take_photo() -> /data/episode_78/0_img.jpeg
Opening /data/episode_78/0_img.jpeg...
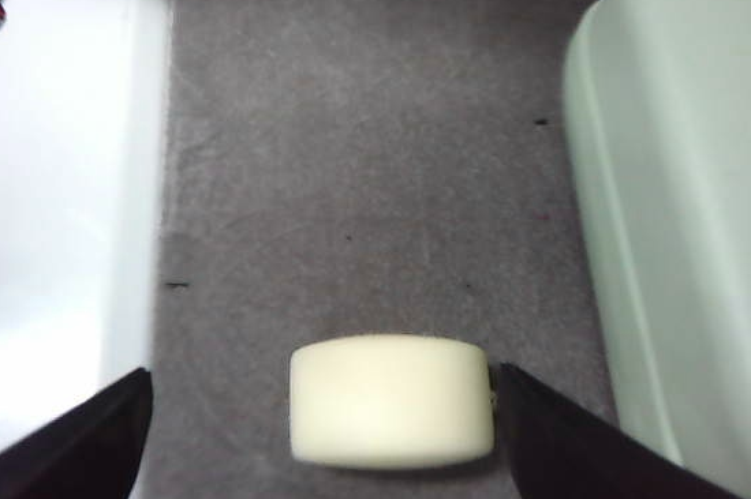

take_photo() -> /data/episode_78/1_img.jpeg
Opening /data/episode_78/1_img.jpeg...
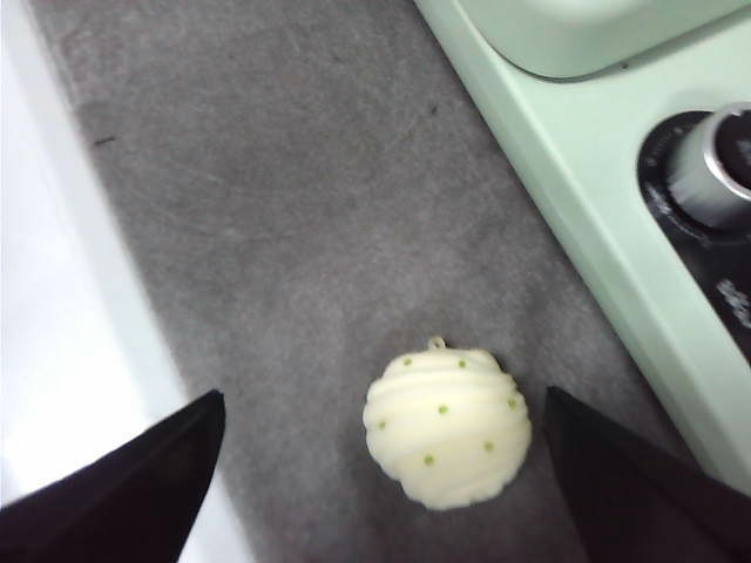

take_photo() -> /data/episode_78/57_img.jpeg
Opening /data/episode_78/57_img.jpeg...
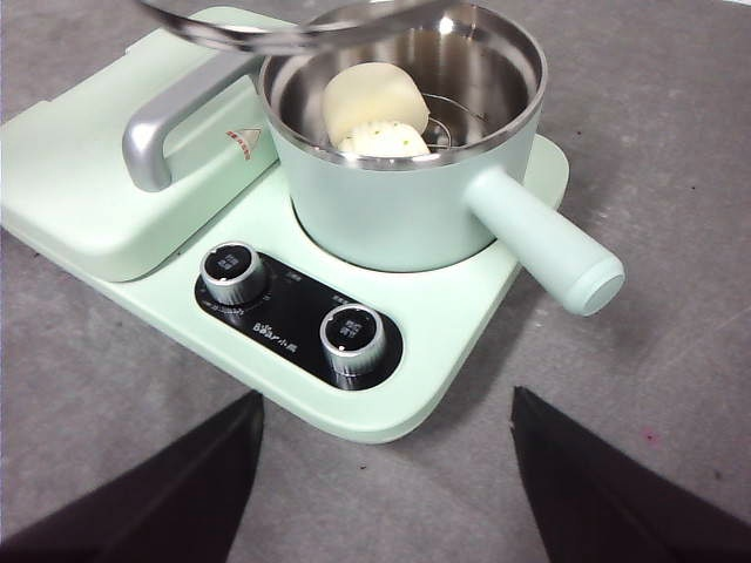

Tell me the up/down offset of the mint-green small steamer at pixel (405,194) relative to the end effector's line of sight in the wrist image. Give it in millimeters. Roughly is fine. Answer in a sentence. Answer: To bring the jaws onto the mint-green small steamer at pixel (405,194) vertically in the wrist view, the gripper should travel 17 mm up.
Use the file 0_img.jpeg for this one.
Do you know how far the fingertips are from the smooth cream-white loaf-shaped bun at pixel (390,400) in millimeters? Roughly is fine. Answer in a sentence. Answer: The gap from the gripper tips to the smooth cream-white loaf-shaped bun at pixel (390,400) is around 57 mm.
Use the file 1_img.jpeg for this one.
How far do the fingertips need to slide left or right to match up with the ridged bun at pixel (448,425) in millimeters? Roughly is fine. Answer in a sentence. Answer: The arm's lateral step to align the jaws with the ridged bun at pixel (448,425) is 19 mm to the right.
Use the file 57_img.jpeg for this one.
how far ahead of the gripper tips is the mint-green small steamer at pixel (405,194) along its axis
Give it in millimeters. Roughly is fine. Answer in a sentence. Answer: Along where the gripper points, the separation between its tips and the mint-green small steamer at pixel (405,194) is 156 mm.
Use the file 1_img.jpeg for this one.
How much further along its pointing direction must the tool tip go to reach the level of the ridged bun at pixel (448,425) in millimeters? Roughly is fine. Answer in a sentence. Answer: Depth-wise, along the approach, the ridged bun at pixel (448,425) lies in front of the fingers by 36 mm.
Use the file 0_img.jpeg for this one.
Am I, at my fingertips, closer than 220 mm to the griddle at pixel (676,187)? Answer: yes
